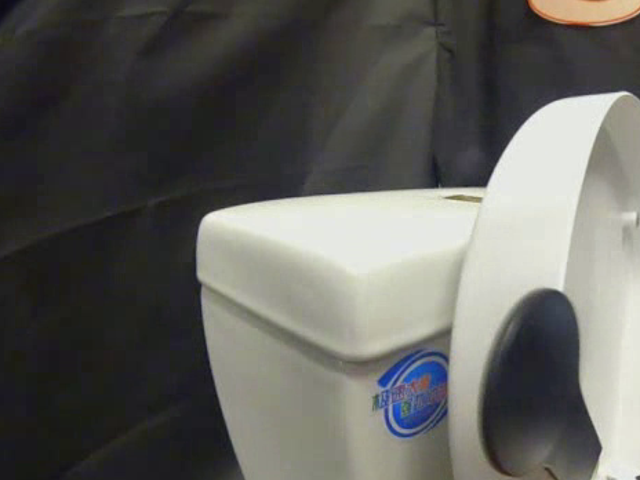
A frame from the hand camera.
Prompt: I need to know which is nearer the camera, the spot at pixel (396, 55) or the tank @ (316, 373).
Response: the tank @ (316, 373)

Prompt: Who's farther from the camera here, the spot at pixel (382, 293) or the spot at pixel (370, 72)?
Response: the spot at pixel (370, 72)

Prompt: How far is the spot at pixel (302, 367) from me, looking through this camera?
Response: approximately 17.0 centimetres

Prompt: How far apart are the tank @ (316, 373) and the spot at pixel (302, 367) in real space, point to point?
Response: approximately 0.8 centimetres

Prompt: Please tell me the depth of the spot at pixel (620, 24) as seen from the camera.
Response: approximately 76.4 centimetres

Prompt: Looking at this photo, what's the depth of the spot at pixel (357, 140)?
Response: approximately 100.4 centimetres

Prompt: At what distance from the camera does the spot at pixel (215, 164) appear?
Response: approximately 79.3 centimetres

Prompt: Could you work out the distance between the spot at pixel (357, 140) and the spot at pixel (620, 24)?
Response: approximately 66.0 centimetres

